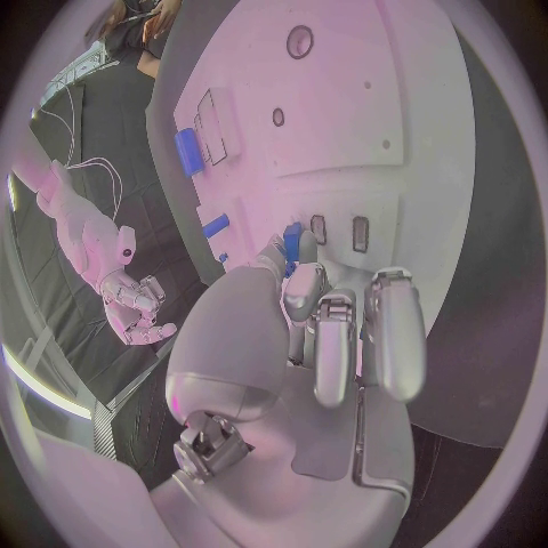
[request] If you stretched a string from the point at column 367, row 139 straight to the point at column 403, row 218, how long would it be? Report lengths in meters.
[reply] approx 0.048 m
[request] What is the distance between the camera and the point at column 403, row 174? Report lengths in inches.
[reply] Roughly 2.8 in from the viewpoint.
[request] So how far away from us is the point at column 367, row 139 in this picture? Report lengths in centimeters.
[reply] Roughly 7.1 cm from the viewpoint.
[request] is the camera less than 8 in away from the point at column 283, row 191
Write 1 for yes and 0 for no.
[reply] 1
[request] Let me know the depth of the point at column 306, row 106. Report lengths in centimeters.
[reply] Around 8.4 cm.
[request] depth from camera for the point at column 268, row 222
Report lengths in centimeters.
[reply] Maybe 18.0 cm.
